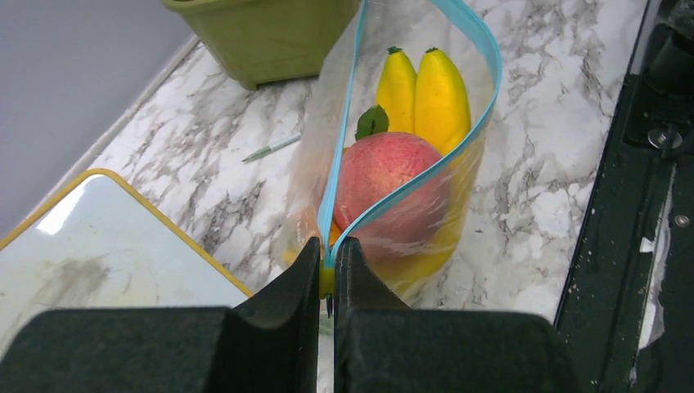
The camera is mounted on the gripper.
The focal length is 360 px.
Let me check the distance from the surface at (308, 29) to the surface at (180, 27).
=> ~38.6 cm.
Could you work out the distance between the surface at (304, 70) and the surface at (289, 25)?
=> ~8.3 cm.
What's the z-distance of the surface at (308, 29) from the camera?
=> ~46.5 cm.
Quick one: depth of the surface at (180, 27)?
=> ~70.0 cm.
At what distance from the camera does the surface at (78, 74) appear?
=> ~57.5 cm.
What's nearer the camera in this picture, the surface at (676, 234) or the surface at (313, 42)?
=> The surface at (676, 234).
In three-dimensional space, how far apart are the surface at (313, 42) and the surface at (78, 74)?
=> ~40.6 cm.
